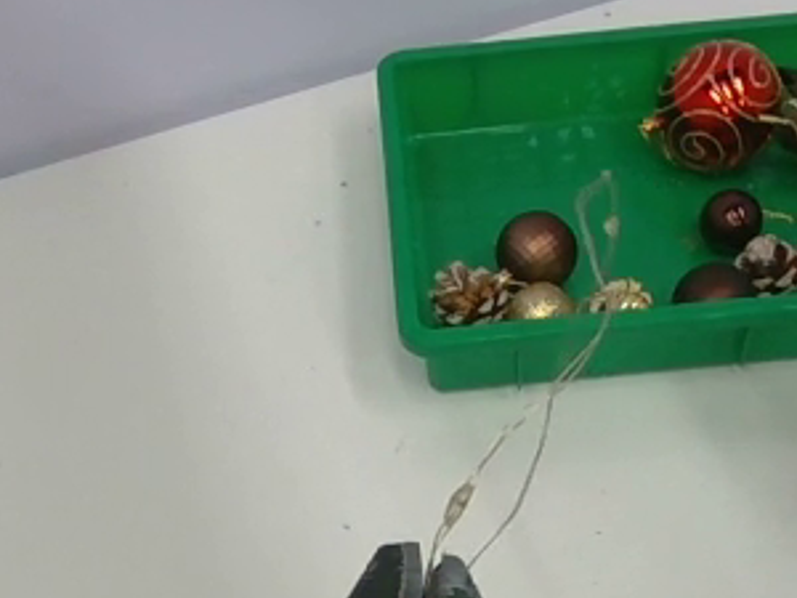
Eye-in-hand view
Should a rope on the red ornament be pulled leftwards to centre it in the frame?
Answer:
yes
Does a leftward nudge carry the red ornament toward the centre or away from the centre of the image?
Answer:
toward the centre
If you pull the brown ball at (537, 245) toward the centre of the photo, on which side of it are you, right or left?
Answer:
left
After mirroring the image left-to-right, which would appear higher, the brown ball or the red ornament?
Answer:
the red ornament
